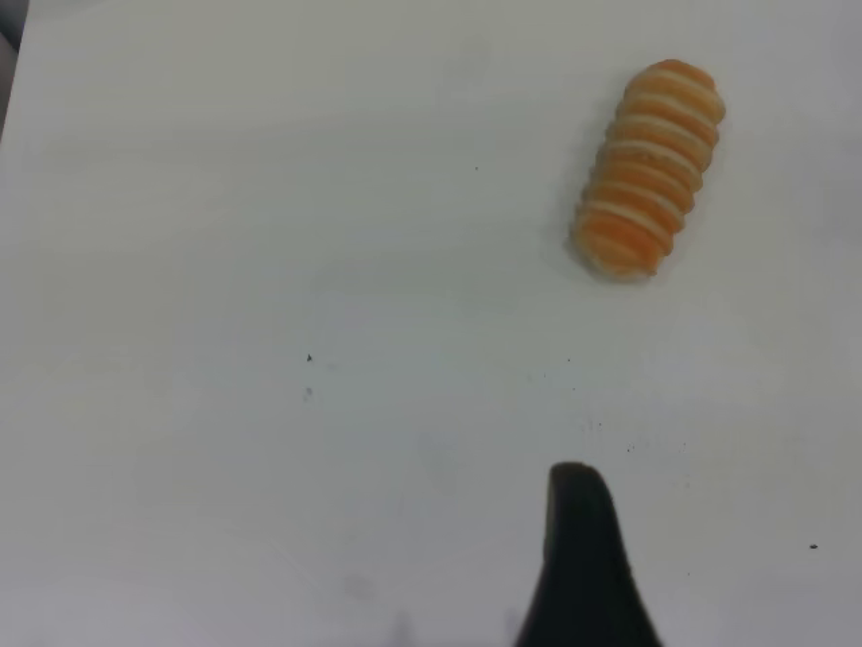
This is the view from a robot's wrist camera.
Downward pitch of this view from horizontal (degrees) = 69
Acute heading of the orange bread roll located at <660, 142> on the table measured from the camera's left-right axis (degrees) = 66
